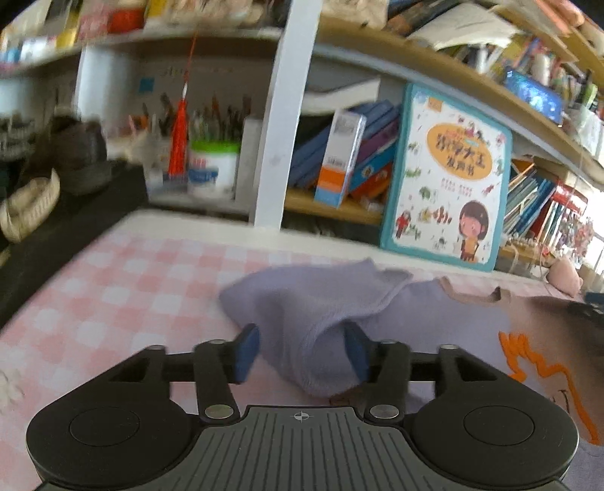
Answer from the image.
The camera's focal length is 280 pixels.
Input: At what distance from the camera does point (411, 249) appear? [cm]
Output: 42.3
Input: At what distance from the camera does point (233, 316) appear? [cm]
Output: 21.9
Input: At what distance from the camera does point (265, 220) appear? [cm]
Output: 41.4
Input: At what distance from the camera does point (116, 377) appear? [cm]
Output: 6.7
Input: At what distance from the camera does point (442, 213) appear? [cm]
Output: 41.8
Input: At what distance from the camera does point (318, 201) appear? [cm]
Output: 43.4
